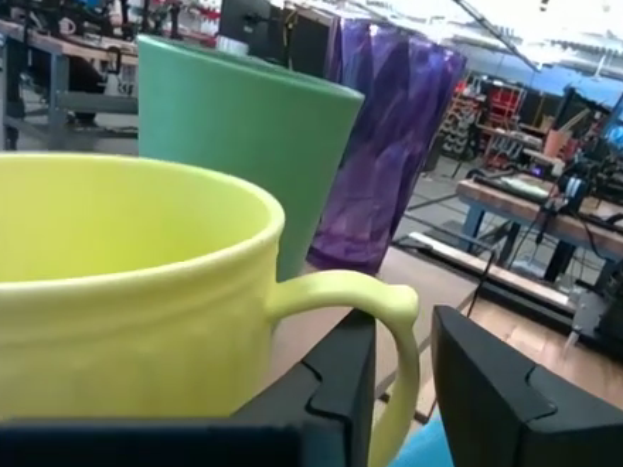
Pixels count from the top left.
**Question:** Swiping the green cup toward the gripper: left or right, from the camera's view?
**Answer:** Right.

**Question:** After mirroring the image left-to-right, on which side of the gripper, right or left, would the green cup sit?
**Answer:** Right.

